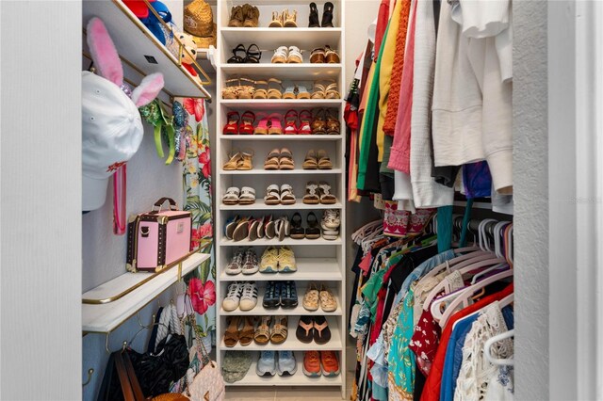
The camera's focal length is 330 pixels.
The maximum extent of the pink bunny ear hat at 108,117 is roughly 40.5 cm.
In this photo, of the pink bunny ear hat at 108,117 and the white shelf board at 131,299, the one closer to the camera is the pink bunny ear hat.
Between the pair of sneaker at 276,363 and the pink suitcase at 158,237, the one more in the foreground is the pink suitcase.
